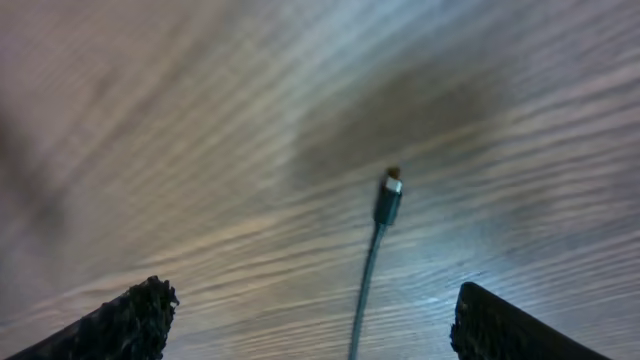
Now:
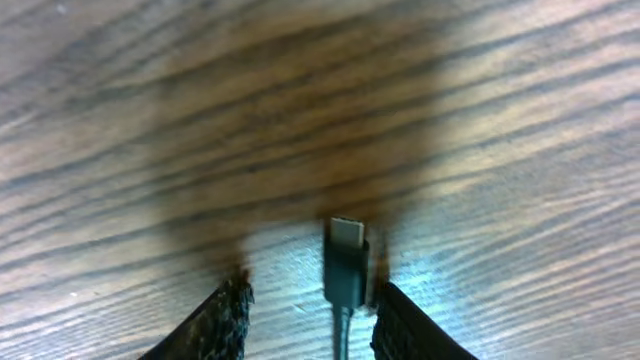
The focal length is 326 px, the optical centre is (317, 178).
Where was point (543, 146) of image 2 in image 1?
[452, 226]
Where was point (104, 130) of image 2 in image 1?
[268, 220]
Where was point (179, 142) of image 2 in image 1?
[295, 224]
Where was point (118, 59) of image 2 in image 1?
[274, 196]
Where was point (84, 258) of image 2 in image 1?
[257, 269]
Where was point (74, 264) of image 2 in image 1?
[253, 271]
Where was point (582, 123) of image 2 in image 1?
[468, 216]
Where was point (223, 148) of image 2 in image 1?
[311, 226]
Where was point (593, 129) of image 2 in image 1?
[475, 219]
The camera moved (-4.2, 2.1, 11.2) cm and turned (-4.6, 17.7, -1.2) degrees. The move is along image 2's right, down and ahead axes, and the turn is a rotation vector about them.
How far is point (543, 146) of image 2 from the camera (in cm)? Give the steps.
Same point in image 1: (452, 226)
Lens distortion: small
Without the rotation = (452, 226) rotated by (4.6, -17.7, 1.2) degrees = (343, 198)
Shift in x = 343 - 543 = -200 px
Pixels from centre = 343 - 317 = 26 px
Depth = (focal length * move right - pixels from centre * move ahead) / shift = (326 * (-4.2) - 26 * 11.2) / (-200) = (-1369.2 - 291.2) / (-200) = -1660.4 / (-200) = 8.3 cm
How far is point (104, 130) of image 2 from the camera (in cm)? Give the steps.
Same point in image 1: (268, 220)
Lens distortion: small
Without the rotation = (268, 220) rotated by (4.6, -17.7, 1.2) degrees = (156, 194)
Shift in y = 194 - 130 = 64 px
Pixels from centre = 194 - 178 = 16 px
Depth = (focal length * move down - pixels from centre * move ahead) / shift = (326 * 2.1 - 16 * 11.2) / 64 = (684.6 - 179.2) / 64 = 505.4 / 64 = 7.9 cm
